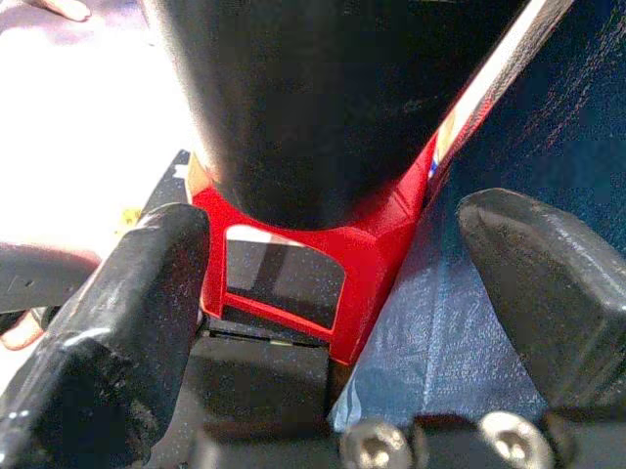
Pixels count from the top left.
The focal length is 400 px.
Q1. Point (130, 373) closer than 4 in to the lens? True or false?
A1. True

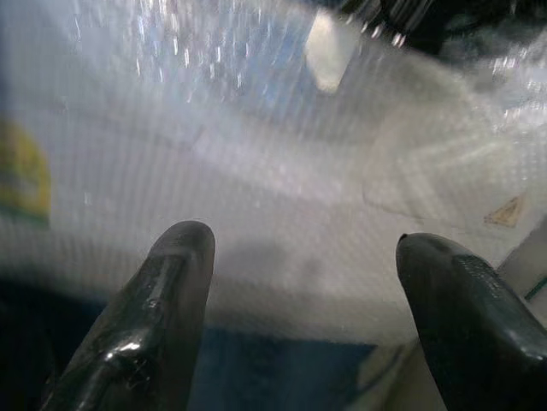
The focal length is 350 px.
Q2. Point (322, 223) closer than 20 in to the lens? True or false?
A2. True

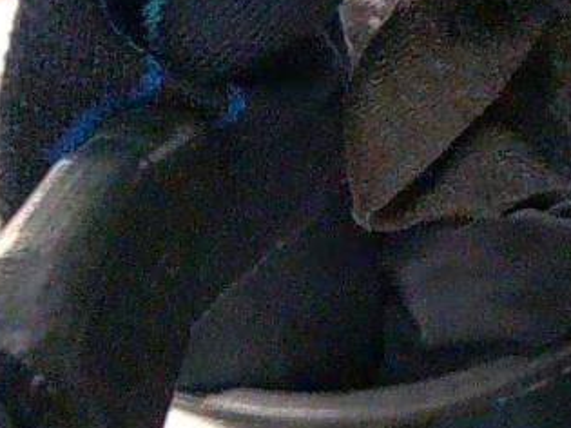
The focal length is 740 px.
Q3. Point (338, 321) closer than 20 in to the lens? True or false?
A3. True

